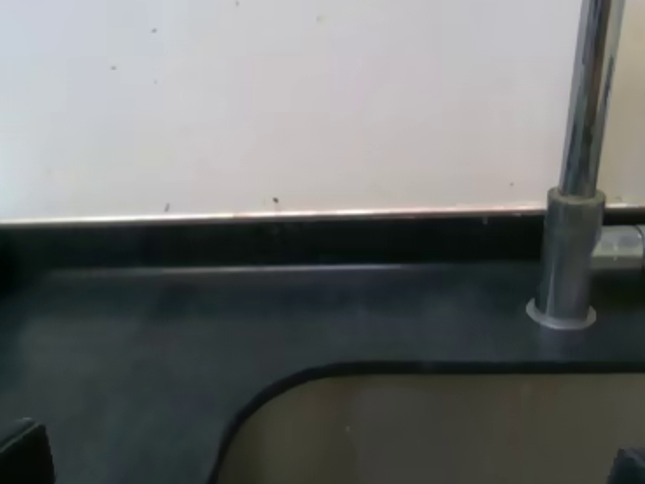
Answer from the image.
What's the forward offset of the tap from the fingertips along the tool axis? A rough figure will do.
26 cm
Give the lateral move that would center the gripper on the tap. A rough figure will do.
Right 15 cm
